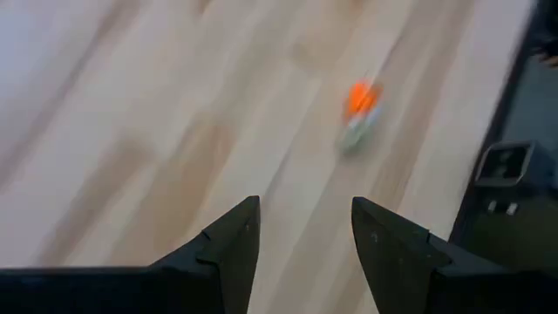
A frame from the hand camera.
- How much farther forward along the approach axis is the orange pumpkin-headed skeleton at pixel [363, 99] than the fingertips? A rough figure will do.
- 7 inches
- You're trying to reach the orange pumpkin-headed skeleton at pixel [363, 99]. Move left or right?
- right
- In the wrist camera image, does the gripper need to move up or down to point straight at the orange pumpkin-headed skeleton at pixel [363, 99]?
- up
